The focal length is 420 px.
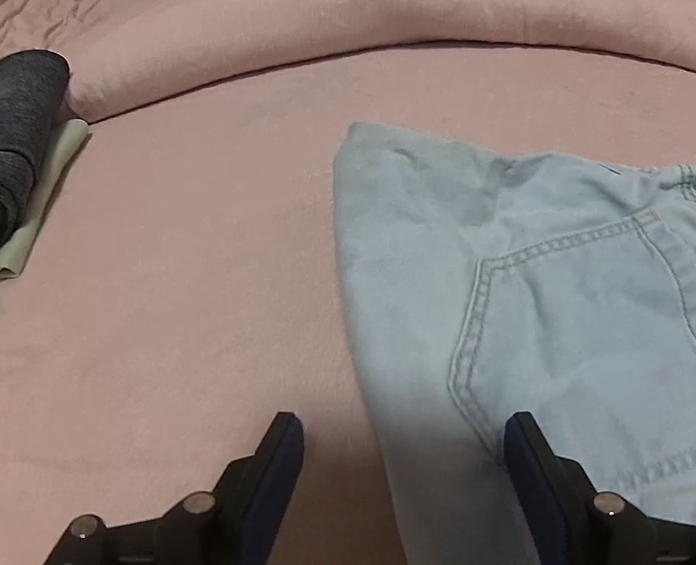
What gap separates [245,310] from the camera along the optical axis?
183 mm

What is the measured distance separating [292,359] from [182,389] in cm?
5.0

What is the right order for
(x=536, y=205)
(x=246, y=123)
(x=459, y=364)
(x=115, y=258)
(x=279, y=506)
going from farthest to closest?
(x=246, y=123), (x=115, y=258), (x=536, y=205), (x=459, y=364), (x=279, y=506)

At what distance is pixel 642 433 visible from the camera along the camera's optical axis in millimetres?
104

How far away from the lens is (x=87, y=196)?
0.273 m

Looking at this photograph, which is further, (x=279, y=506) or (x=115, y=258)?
(x=115, y=258)

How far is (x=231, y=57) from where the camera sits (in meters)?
0.328

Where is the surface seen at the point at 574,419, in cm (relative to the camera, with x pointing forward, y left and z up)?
(11.4, -7.0, -4.3)

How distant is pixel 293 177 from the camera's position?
0.782ft

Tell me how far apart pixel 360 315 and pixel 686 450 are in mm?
120

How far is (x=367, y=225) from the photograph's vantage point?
5.81 inches

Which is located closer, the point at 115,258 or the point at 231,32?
the point at 115,258

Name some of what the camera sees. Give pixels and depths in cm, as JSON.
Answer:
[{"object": "pink bed", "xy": [169, 348], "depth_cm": 17.7}]

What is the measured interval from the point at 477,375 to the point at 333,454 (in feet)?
0.186

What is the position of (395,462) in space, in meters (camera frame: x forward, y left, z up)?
(0.114, -0.013, -0.053)

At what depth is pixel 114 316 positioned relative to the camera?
19.4 centimetres

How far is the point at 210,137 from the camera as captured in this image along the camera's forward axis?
0.285 m

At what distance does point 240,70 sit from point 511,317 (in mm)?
331
